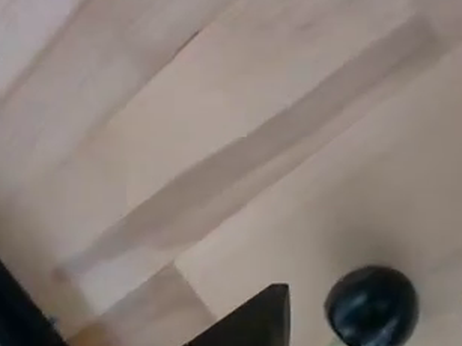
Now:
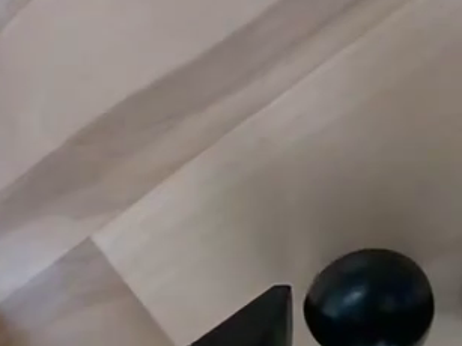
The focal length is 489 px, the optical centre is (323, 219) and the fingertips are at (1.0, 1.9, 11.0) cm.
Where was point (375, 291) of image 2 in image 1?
[374, 294]
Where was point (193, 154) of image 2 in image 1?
[252, 195]
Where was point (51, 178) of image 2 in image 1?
[145, 219]
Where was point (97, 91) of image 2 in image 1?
[180, 155]
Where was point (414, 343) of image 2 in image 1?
[405, 332]
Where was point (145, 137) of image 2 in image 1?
[215, 187]
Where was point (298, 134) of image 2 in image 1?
[329, 180]
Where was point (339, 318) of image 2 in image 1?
[348, 314]
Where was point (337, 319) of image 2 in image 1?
[347, 315]
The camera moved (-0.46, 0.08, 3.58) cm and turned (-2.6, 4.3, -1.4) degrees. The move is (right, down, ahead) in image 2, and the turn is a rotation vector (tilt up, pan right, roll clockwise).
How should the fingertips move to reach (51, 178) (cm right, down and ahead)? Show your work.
Match in image 1: (145, 219)
Lens distortion: small
Without the rotation = (145, 219) rotated by (2.6, -4.3, 1.4) degrees = (102, 191)
Shift in x = 102 - 51 = 51 px
Pixels from centre = 102 - 323 = -221 px
Depth = (focal length × move right - pixels from centre × move ahead) / shift = (489 × (-0.46) - (-221) × 3.58) / 51 = (-224.94 - (-791.18)) / 51 = 566.24 / 51 = 11.1 cm
Right of the camera = (x - centre x) × depth / focal length = (51 - 323) × 11.1 / 489 = -6.2 cm
Down from the camera = (y - centre y) × depth / focal length = (178 - 219) × 11.1 / 489 = -0.9 cm
From the fingertips = (right, down, depth) - fingertips = (-6.2, -0.9, 11.1) - (1.0, 1.9, 11.0) = (-7.2, -2.8, 0.1) cm
Between the fingers? no
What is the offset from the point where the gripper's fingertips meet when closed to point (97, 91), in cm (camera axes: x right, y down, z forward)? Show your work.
Match in image 1: (180, 155)
Lens distortion: small
Without the rotation = (180, 155) rotated by (2.6, -4.3, 1.4) degrees = (140, 126)
Shift in x = 140 - 97 = 43 px
Pixels from centre = 140 - 323 = -183 px
Depth = (focal length × move right - pixels from centre × move ahead) / shift = (489 × (-0.46) - (-183) × 3.58) / 43 = (-224.94 - (-655.14)) / 43 = 430.2 / 43 = 10.0 cm
Right of the camera = (x - centre x) × depth / focal length = (97 - 323) × 10.0 / 489 = -4.6 cm
Down from the camera = (y - centre y) × depth / focal length = (91 - 219) × 10.0 / 489 = -2.6 cm
From the fingertips = (right, down, depth) - fingertips = (-4.6, -2.6, 10.0) - (1.0, 1.9, 11.0) = (-5.6, -4.5, -1.0) cm
Between the fingers? no
